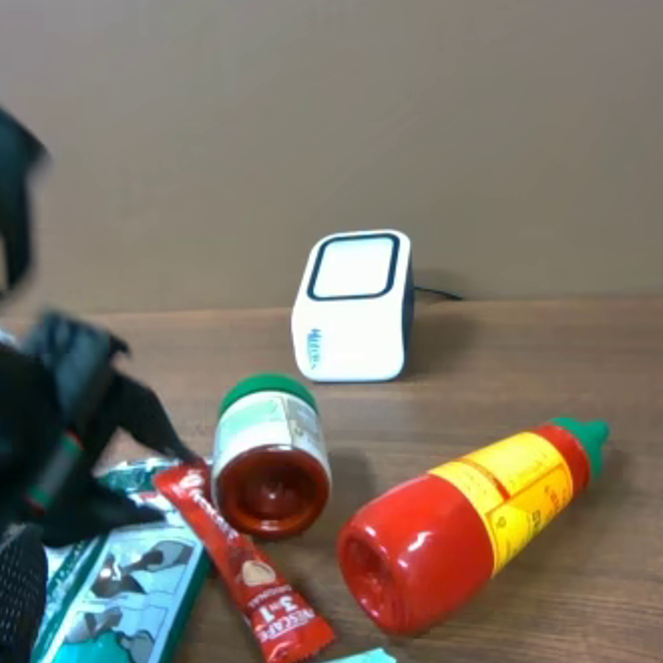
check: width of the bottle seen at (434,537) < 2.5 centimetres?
No
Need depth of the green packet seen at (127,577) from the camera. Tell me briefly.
About 33.9 centimetres from the camera.
